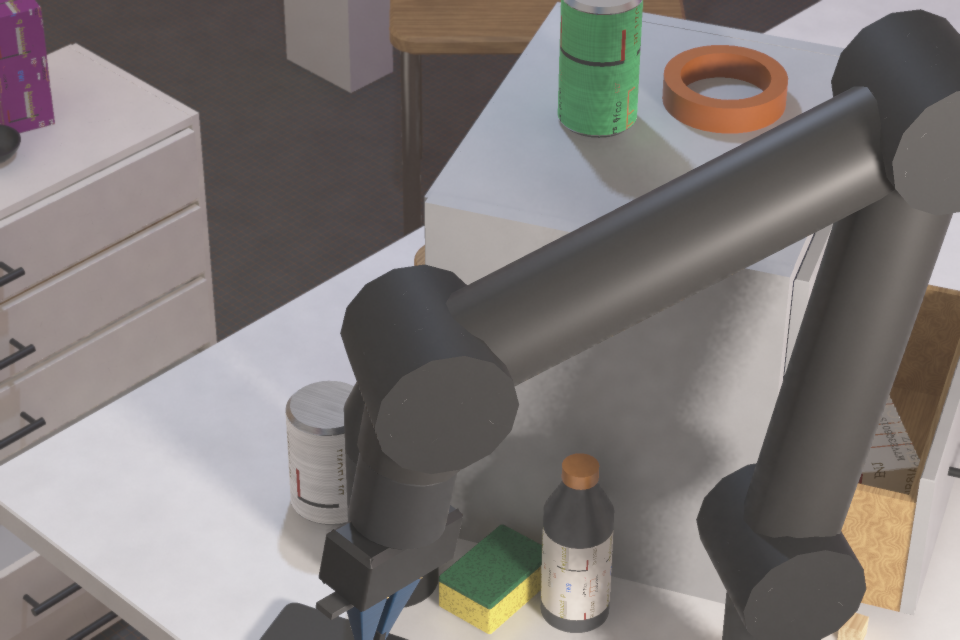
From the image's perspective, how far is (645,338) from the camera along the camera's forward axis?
72.38 inches

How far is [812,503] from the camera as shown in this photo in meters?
1.66

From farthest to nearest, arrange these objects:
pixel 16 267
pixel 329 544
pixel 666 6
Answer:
1. pixel 666 6
2. pixel 16 267
3. pixel 329 544

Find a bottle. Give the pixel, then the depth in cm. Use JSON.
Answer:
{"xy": [577, 549], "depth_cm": 188.7}

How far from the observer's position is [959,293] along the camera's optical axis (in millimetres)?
2102

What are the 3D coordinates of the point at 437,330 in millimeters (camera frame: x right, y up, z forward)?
(-27, -7, 1489)

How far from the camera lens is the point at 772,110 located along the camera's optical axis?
1925 mm

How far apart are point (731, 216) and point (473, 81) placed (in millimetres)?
2728

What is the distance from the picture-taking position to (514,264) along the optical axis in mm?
1522

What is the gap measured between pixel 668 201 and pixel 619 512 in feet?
1.67

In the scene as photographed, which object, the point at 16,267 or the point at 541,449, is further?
the point at 16,267

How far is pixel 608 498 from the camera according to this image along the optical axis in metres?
1.90

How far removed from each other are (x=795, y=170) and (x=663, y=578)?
1.917 ft

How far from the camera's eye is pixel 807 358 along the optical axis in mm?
1612

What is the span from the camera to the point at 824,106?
4.964 ft

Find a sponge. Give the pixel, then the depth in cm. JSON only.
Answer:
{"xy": [492, 579], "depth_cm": 194.4}

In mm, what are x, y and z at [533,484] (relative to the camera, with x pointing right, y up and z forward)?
(45, -139, 1970)

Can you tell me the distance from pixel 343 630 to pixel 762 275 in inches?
18.49
